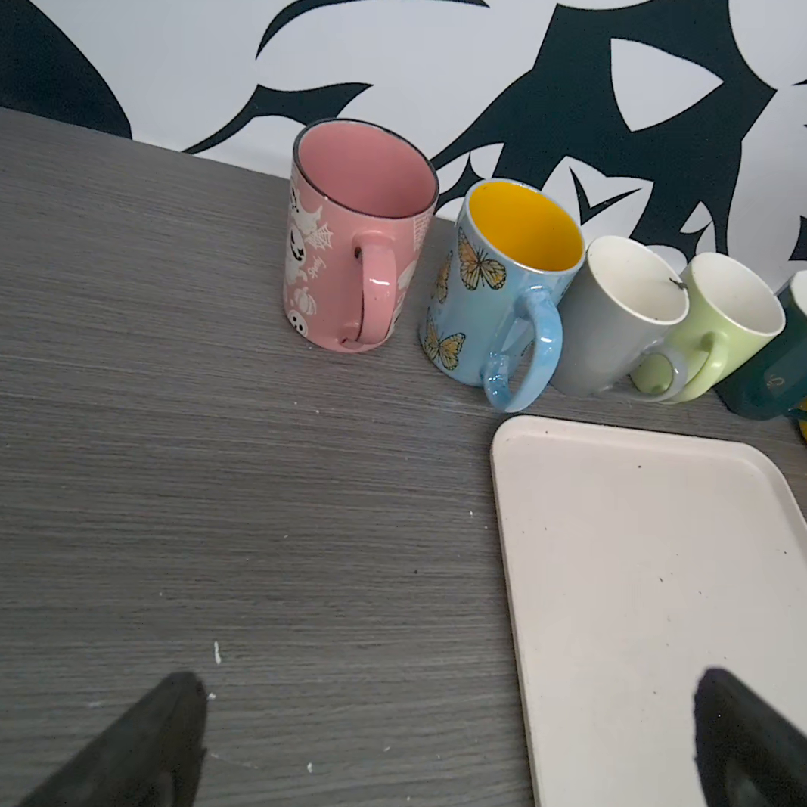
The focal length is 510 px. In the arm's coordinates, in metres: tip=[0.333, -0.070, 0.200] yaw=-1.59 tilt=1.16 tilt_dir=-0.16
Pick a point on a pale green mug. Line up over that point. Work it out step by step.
Pale green mug: at (709, 333)
Spot straight below the gripper: (318, 786)
Gap right in the image ~ 0.235 m
Gap up in the image ~ 0.256 m
Image right, in the arm's axes = (cos(yaw), sin(yaw)) = (cos(-1.59), sin(-1.59)) = (-0.019, -1.000)
Image up, in the arm's axes = (-sin(yaw), cos(yaw)) = (1.000, -0.019)
Move = gap right * image right + gap up * image up = 0.235 * (-0.019, -1.000) + 0.256 * (1.000, -0.019) = (0.252, -0.240) m
Target = tip + move = (0.333, -0.070) + (0.252, -0.240) = (0.585, -0.310) m
Distance to move = sqrt(0.252**2 + (-0.240)**2) = 0.348 m
Already lined up (within 0.02 m)? 0.348 >= 0.02, so no
